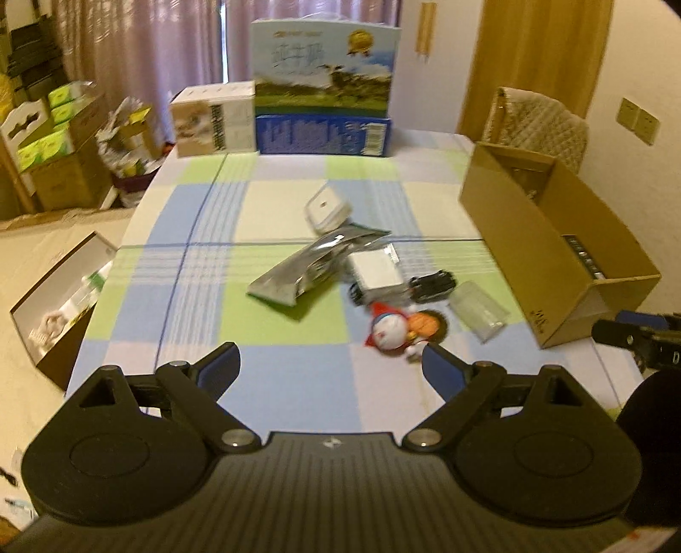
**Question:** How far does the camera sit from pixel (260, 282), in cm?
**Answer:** Approximately 38.8 cm

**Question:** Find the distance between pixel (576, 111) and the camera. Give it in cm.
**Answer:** Approximately 74.9 cm

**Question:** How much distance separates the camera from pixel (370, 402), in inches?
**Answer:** Approximately 12.1 in

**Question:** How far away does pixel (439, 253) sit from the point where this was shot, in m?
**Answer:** Approximately 0.476 m

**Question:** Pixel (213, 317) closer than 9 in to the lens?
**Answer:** No

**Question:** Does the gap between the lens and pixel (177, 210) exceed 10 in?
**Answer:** Yes

